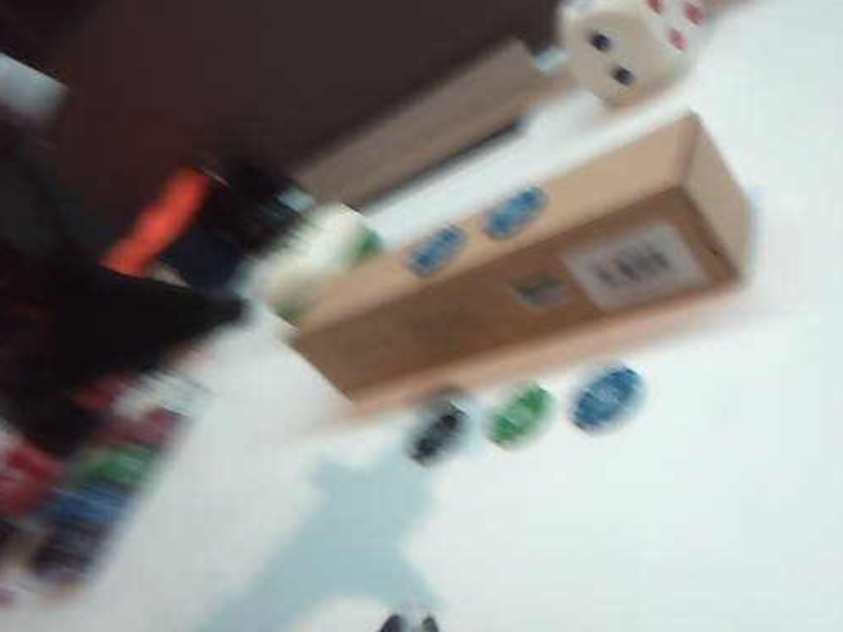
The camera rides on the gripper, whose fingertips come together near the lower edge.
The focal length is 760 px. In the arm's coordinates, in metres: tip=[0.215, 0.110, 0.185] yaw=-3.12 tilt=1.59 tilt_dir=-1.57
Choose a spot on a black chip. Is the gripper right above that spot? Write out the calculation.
Black chip: at (438, 431)
Going straight down, the gripper lands: below the picture
Error right in the picture ≈ -0.136 m
Error up in the picture ≈ 0.282 m
Picture right, in the arm's axes = (cos(yaw), sin(yaw)) = (cos(-3.12), sin(-3.12)) = (-1.000, -0.022)
Picture up, in the arm's axes = (-sin(yaw), cos(yaw)) = (0.022, -1.000)
Move = error right × picture right + error up × picture up = -0.136 × (-1.000, -0.022) + 0.282 × (0.022, -1.000) = (0.142, -0.279) m
Target = tip + move = (0.215, 0.110) + (0.142, -0.279) = (0.357, -0.169) m
Distance to move = √(0.142² + (-0.279)²) = 0.313 m
Lined up (within 0.02 m)? 0.313 ≥ 0.02, so no
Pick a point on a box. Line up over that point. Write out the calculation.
Box: at (674, 173)
Going straight down, the gripper lands: below the picture
Error right in the picture ≈ 0.051 m
Error up in the picture ≈ 0.267 m
Picture right, in the arm's axes = (cos(yaw), sin(yaw)) = (cos(-3.12), sin(-3.12)) = (-1.000, -0.022)
Picture up, in the arm's axes = (-sin(yaw), cos(yaw)) = (0.022, -1.000)
Move = error right × picture right + error up × picture up = 0.051 × (-1.000, -0.022) + 0.267 × (0.022, -1.000) = (-0.045, -0.268) m
Target = tip + move = (0.215, 0.110) + (-0.045, -0.268) = (0.170, -0.158) m
Distance to move = √((-0.045)² + (-0.268)²) = 0.272 m
Lined up before the move (within 0.02 m)? 0.272 ≥ 0.02, so no
